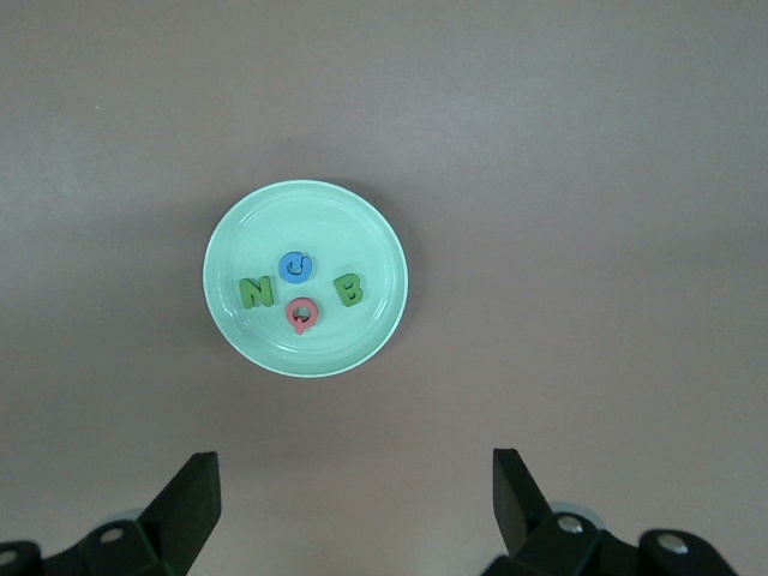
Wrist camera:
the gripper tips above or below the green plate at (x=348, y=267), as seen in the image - Below
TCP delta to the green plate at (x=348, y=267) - Left 2cm, up 5cm, forward 32cm
